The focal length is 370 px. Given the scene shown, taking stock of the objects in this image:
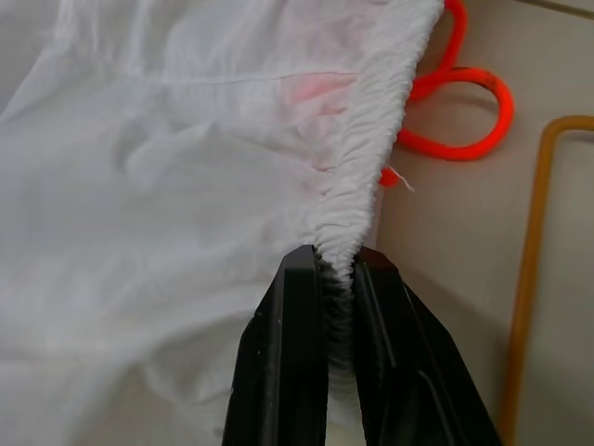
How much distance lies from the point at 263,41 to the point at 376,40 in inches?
1.63

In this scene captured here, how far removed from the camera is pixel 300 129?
11.9cm

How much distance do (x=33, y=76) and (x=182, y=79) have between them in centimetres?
7.0

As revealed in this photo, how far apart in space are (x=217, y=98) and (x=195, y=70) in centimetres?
1.8

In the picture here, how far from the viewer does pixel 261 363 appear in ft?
0.199

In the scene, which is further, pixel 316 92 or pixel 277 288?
pixel 316 92

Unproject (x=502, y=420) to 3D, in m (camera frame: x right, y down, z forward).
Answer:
(0.055, 0.052, 0.096)

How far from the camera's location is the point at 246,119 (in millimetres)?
126

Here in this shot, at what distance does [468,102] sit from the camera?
4.97 inches

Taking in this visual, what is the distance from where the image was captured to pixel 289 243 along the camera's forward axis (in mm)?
98

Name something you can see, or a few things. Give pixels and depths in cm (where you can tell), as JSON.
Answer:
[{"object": "orange cord", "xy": [462, 74]}, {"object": "gathered elastic waistband", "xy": [371, 140], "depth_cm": 9.5}, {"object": "wire hanger", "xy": [530, 280]}]

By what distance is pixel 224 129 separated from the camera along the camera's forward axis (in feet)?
0.414

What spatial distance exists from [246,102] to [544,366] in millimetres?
121

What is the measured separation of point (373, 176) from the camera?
0.088 metres

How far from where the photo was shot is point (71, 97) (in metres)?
0.150

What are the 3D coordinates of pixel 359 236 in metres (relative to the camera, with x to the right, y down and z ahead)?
(0.014, 0.003, 0.081)

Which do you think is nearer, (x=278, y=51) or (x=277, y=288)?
(x=277, y=288)

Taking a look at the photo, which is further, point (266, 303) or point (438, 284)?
point (438, 284)
